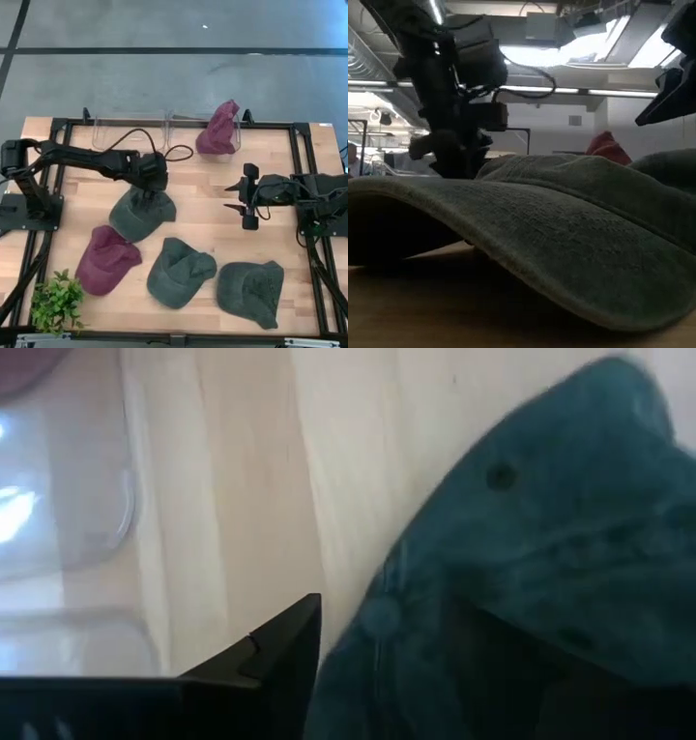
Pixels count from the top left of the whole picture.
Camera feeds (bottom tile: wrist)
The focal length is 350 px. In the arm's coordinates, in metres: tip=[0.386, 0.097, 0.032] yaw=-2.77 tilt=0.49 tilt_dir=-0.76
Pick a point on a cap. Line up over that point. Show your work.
Cap: pixel (523, 555)
Spot straight below the gripper: (390, 605)
Offset right in the image: about 0.045 m
Offset up in the image: about 0.017 m
Image right, in the arm's axes = (cos(yaw), sin(yaw)) = (cos(-2.77), sin(-2.77)) = (-0.932, -0.363)
Image up, in the arm's axes = (-sin(yaw), cos(yaw)) = (0.363, -0.932)
Move = offset right * image right + offset up * image up = 0.045 * (-0.932, -0.363) + 0.017 * (0.363, -0.932) = (-0.036, -0.032) m
Target = tip + move = (0.386, 0.097) + (-0.036, -0.032) = (0.350, 0.065) m
Length of the move = sqrt((-0.036)^2 + (-0.032)^2) = 0.048 m
Lined up before moving (within 0.02 m)? 0.048 >= 0.02, so no
